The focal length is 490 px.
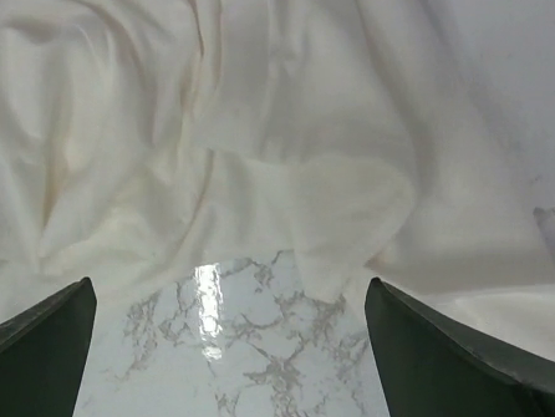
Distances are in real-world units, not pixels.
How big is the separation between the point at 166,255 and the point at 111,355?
0.305 ft

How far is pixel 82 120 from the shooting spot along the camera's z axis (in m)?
0.271

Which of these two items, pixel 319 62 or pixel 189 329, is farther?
pixel 189 329

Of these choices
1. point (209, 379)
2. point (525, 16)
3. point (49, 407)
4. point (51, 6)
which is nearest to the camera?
point (49, 407)

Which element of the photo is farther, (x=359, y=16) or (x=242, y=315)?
(x=242, y=315)

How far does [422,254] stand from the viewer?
259 mm

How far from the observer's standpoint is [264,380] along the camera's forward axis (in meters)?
0.289

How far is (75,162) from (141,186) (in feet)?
0.132

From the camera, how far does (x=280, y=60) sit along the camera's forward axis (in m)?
0.255

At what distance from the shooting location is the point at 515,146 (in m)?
0.242

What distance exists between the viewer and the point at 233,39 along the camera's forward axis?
0.257 metres

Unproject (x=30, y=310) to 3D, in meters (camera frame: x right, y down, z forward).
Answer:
(-0.060, 0.025, 0.113)

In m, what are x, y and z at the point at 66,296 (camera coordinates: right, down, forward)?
(-0.056, 0.024, 0.125)

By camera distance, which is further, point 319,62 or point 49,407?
point 319,62

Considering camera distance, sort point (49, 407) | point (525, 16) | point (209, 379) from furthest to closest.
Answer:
point (209, 379) > point (525, 16) > point (49, 407)

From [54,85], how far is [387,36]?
17.6 centimetres

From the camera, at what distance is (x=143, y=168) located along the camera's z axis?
278 mm

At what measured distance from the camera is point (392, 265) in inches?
10.34

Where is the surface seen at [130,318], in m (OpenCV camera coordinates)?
(-0.094, 0.070, 0.300)

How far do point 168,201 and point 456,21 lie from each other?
0.172 m

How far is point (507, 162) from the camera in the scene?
244mm

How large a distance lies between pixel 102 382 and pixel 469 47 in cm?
29.2

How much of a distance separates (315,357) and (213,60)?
0.575 ft
